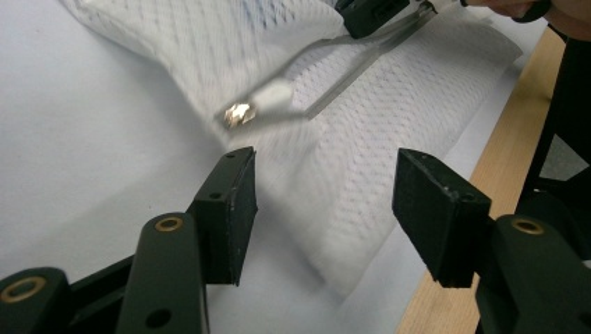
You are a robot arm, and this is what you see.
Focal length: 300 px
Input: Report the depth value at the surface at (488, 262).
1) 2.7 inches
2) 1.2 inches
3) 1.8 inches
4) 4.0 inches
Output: 1) 2.7 inches
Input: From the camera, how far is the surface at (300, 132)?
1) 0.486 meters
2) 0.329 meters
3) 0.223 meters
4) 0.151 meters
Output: 4) 0.151 meters
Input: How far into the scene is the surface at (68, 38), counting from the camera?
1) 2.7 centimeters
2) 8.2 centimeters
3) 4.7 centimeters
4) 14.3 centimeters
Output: 4) 14.3 centimeters
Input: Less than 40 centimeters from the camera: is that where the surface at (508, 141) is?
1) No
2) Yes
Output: 2) Yes
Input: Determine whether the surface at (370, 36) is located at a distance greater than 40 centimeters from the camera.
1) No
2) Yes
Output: 1) No
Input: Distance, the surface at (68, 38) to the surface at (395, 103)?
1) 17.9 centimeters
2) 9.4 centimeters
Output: 1) 17.9 centimeters
